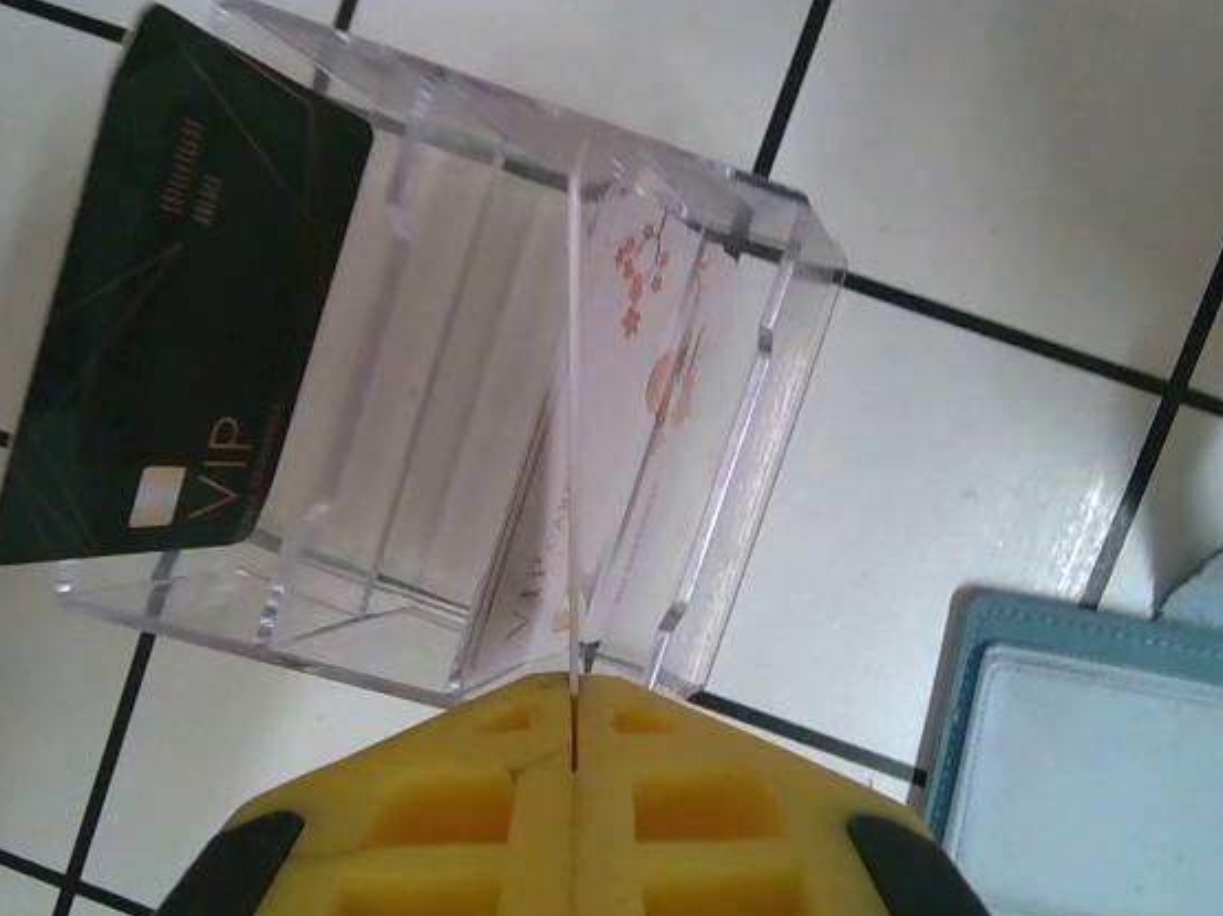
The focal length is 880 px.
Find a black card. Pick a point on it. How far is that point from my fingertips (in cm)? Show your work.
Where the fingertips would meet: pixel (569, 722), depth: about 9.4 cm
Black card: pixel (219, 190), depth: about 13.7 cm
Ahead = object depth - fingertip depth = 13.7 - 9.4 = 4.3 cm
Right of the fingertips: about -5.5 cm
Down from the fingertips: about -6.8 cm
Total distance = sqrt(ahead^2 + right^2 + down^2) = sqrt(4.3^2 + (-5.5)^2 + (-6.8)^2) = 9.7 cm
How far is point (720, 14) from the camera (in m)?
0.190
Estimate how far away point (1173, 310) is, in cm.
18.6
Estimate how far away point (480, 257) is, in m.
0.197
